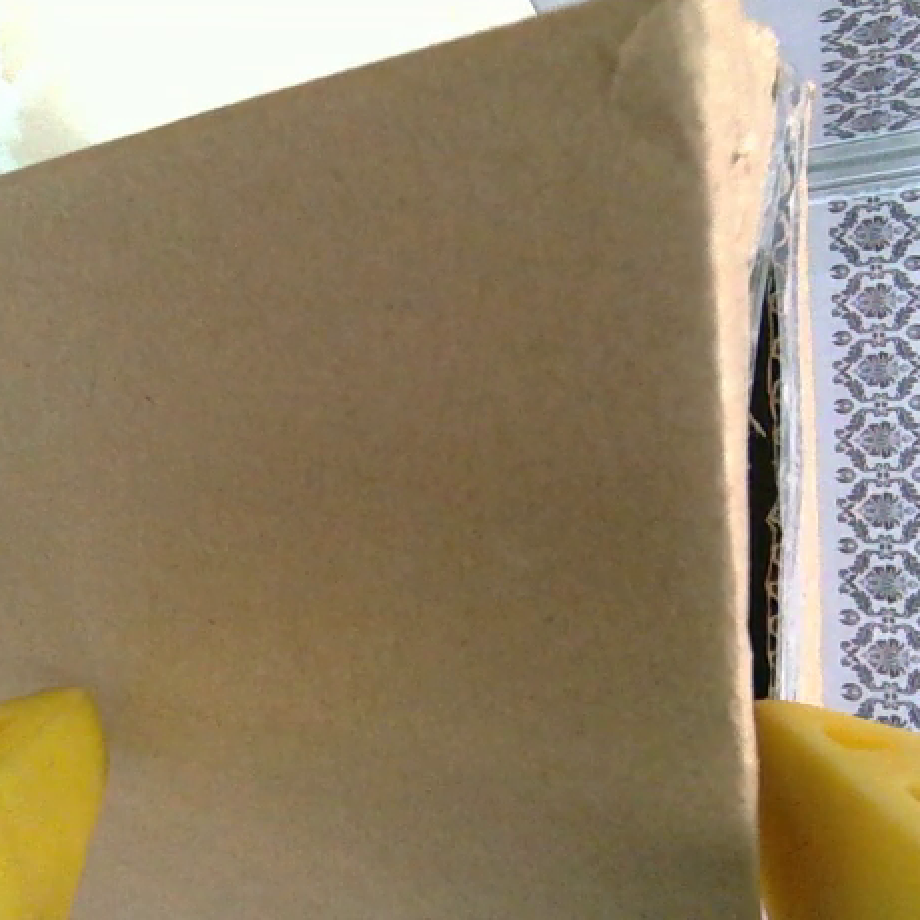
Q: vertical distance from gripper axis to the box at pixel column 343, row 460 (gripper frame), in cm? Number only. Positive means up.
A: 3.8
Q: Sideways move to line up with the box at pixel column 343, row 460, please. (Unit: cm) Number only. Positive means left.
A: 0.7
